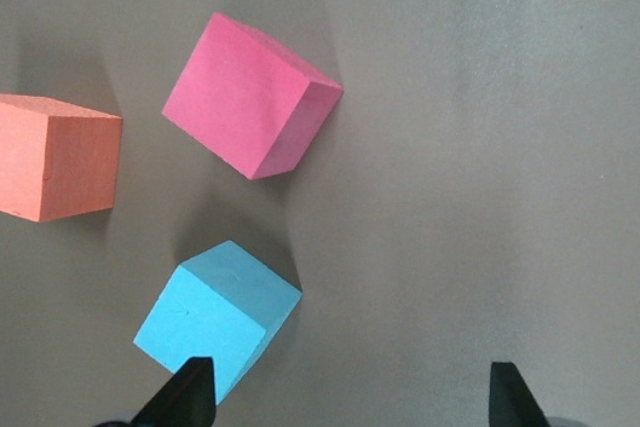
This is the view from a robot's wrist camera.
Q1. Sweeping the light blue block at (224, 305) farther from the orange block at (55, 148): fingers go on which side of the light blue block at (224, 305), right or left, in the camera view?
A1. left

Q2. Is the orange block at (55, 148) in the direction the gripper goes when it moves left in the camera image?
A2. yes

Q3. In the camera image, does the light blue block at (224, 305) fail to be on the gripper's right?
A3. yes

